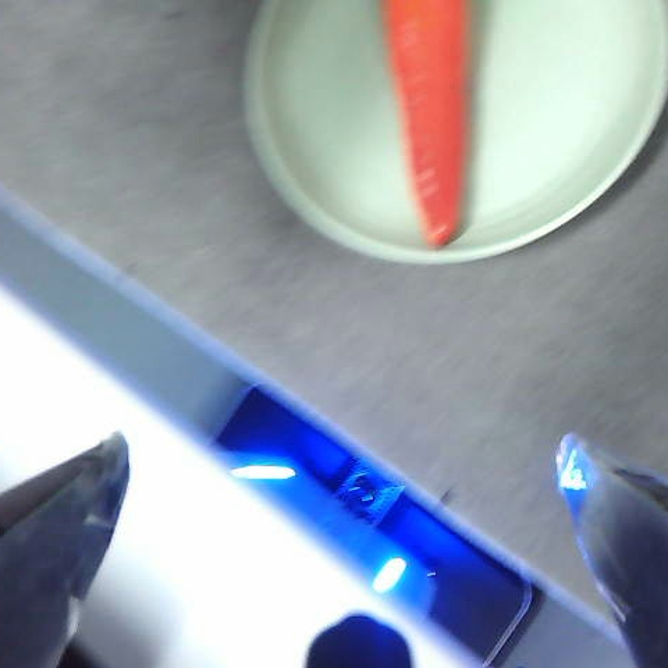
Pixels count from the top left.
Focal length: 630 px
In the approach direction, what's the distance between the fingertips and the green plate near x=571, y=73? 21.5 cm
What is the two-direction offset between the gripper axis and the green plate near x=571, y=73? right by 10.8 cm / up by 7.9 cm
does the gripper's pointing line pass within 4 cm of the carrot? no
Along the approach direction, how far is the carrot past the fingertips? 20.9 cm
